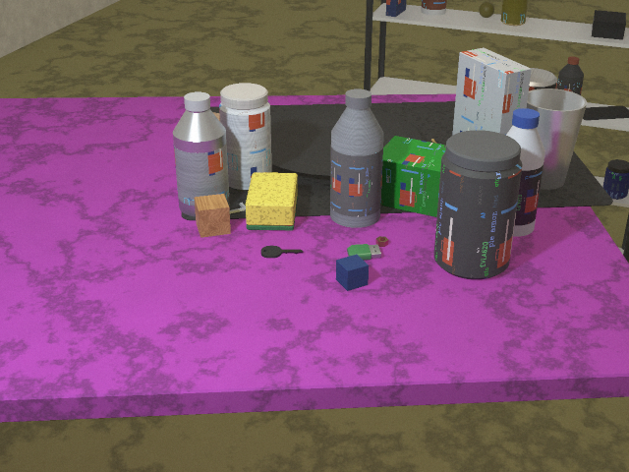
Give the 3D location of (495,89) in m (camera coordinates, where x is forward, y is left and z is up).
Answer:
(1.049, -0.218, 0.176)

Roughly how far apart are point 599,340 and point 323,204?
395 millimetres

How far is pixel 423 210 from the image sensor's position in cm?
108.5

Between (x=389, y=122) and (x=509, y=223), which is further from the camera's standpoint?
(x=389, y=122)

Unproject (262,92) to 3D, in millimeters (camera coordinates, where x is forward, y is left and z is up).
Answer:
(1092, 64, 177)

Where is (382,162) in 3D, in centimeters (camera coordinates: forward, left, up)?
(107.8, -8.4, 9.0)

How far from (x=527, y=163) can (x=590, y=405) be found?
120.5 centimetres

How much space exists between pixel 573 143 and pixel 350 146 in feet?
1.029

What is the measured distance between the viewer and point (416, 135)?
126.2 centimetres

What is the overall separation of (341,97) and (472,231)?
0.569 m

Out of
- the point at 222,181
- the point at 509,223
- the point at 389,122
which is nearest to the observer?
the point at 509,223

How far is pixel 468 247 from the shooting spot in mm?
935

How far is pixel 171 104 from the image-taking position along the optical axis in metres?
1.404

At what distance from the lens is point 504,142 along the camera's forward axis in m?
0.924

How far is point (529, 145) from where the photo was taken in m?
0.991

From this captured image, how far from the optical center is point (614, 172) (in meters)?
2.392

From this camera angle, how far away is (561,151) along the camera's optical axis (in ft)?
3.662

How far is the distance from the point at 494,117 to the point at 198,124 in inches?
14.06

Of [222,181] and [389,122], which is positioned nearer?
[222,181]

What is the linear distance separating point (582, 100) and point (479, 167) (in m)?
0.307

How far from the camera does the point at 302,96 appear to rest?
4.716ft

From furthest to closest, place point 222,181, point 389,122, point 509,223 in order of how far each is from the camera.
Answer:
1. point 389,122
2. point 222,181
3. point 509,223

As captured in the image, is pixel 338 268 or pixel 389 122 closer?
pixel 338 268
